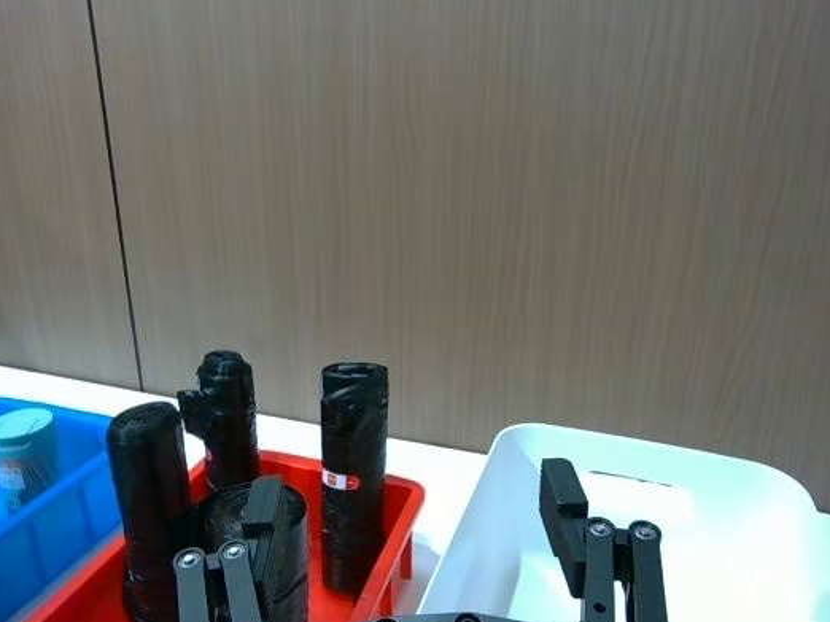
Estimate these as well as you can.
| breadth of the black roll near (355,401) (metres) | 0.041 |
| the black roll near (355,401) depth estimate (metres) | 0.410 |
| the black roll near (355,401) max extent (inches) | 6.4 |
